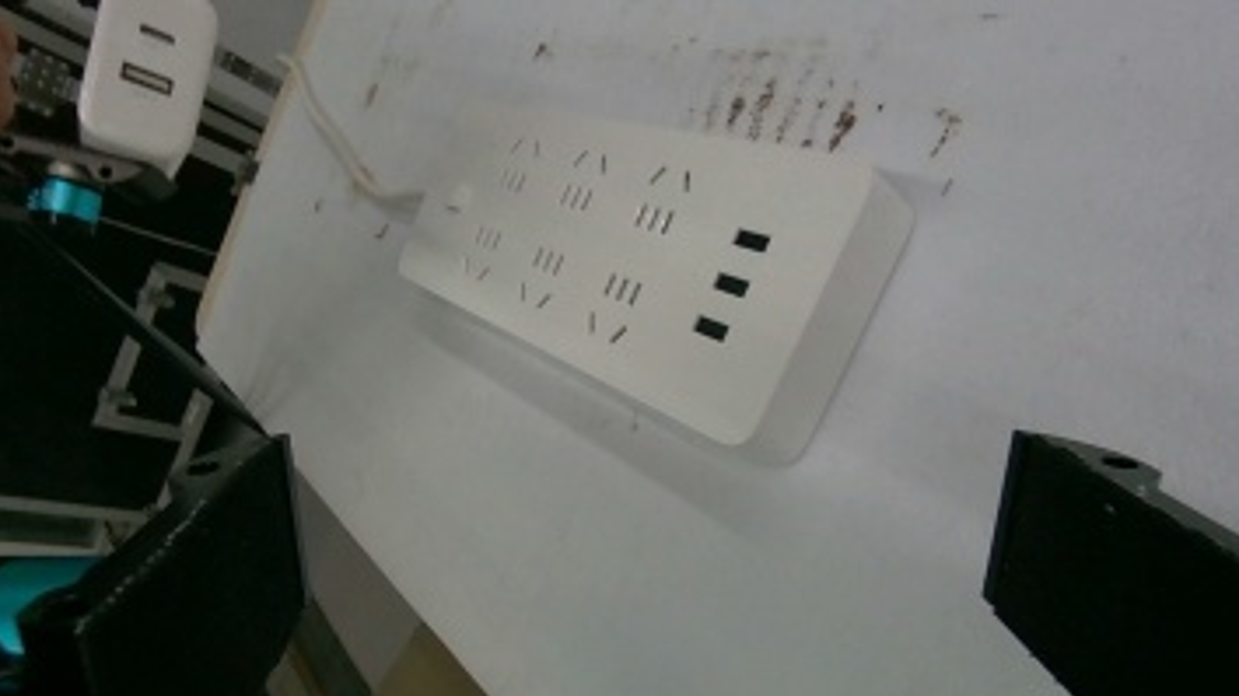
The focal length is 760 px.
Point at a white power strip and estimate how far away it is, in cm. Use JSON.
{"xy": [673, 253], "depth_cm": 24.1}
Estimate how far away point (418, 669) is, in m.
0.502
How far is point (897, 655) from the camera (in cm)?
19.6
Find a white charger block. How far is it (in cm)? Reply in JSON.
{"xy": [148, 64], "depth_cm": 20.2}
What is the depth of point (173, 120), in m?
0.206
